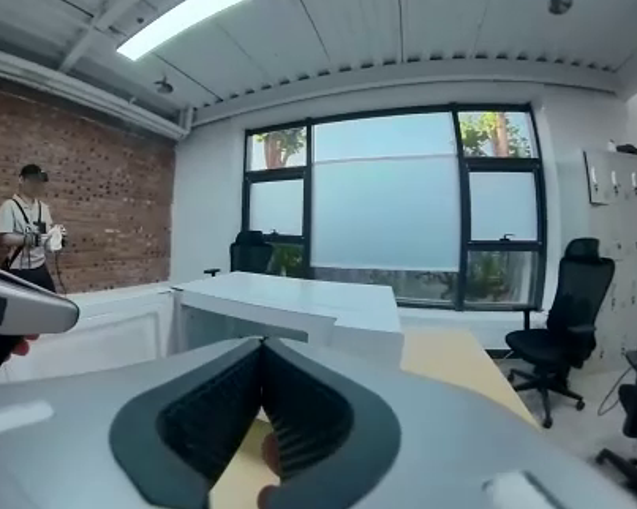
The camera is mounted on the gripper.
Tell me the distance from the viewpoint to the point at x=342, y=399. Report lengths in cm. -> Close to 7.0 cm.
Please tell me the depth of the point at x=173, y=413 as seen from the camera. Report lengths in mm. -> Its depth is about 55 mm.
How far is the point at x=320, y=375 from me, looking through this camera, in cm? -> Depth: 8.0 cm.
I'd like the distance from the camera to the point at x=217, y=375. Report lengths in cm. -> About 7.5 cm.
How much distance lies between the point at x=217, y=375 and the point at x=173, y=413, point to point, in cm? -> My estimate is 2.1 cm.
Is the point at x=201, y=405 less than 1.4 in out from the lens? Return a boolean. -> false
